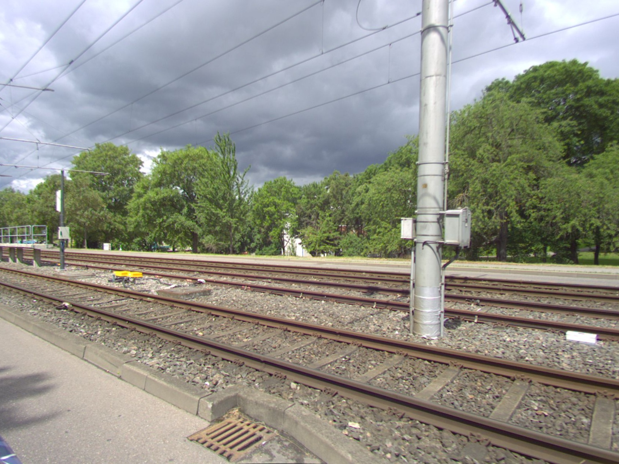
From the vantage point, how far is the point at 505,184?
20194mm

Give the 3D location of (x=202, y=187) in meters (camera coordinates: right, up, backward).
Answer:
(-10.72, 4.33, -37.78)

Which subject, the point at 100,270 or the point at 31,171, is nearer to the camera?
the point at 100,270

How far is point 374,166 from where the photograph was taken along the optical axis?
55.6 metres

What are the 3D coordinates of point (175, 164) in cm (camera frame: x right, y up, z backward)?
(-1529, 740, -4286)

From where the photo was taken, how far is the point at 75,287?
36.1 feet

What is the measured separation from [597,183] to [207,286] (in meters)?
19.5

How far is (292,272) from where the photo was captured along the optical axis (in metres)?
14.8

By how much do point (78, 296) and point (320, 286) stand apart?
21.2 ft

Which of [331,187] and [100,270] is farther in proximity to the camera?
[331,187]

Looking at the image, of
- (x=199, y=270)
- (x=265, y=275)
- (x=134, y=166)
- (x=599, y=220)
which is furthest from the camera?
(x=134, y=166)

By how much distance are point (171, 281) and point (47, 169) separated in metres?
18.6

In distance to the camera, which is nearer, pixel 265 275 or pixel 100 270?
pixel 265 275

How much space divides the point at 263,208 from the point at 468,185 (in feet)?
186

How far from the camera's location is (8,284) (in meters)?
12.6

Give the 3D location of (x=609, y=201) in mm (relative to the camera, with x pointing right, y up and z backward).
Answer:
(13898, 1397, -19022)

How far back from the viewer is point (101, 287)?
33.4 feet

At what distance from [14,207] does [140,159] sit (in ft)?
84.4

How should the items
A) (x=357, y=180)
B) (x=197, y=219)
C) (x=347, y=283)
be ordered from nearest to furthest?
(x=347, y=283), (x=197, y=219), (x=357, y=180)

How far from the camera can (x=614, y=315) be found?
6526mm

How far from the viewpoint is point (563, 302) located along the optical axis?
25.5 ft

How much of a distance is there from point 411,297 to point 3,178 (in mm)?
25630

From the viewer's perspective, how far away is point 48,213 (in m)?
46.2
